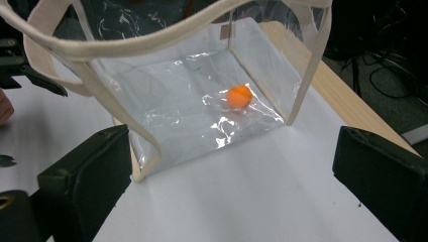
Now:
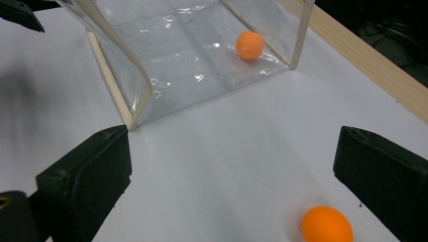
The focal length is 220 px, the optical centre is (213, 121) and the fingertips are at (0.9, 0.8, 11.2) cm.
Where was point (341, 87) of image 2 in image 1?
[333, 146]
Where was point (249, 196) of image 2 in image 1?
out of view
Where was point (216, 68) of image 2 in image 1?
[218, 120]
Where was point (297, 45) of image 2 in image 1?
[296, 102]
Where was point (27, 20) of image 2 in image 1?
[54, 87]
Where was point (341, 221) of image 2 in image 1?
out of view
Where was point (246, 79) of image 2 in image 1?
[246, 133]
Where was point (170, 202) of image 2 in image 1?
out of view
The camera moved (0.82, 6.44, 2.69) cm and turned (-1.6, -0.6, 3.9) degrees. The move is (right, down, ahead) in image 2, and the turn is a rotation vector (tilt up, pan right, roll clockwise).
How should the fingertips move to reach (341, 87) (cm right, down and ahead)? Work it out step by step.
Same point in image 1: (333, 146)
Lens distortion: small
Without the rotation = (333, 146) rotated by (1.6, 0.6, -3.9) degrees = (337, 132)
Shift in y = 132 − 87 = 45 px
Pixels from centre = 132 − 121 = 11 px
Depth = (focal length × move down − pixels from centre × move ahead) ÷ shift = (220 × 6.44 − 11 × 2.69) ÷ 45 = (1416.8 − 29.59) ÷ 45 = 1387.21 ÷ 45 = 30.8 cm
Right of the camera ≈ 18.1 cm
Down from the camera ≈ -4.9 cm
From the fingertips = (right, down, depth) − fingertips = (18.1, -4.9, 30.8) − (0.9, 0.8, 11.2) = (17.2, -5.7, 19.6) cm
Between the fingers? no
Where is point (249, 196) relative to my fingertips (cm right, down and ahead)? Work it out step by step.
Same point in image 1: out of view, so can't triangulate
Depth ≈ 21.9 cm
Right of the camera = (x − centre x) × depth ÷ focal length = (249 − 213) × 21.9 ÷ 220 = 3.6 cm
Down from the camera = (y − centre y) × depth ÷ focal length = (196 − 121) × 21.9 ÷ 220 = 7.5 cm
From the fingertips = (right, down, depth) − fingertips = (3.6, 7.5, 21.9) − (0.9, 0.8, 11.2) = (2.7, 6.7, 10.7) cm
Between the fingers? no
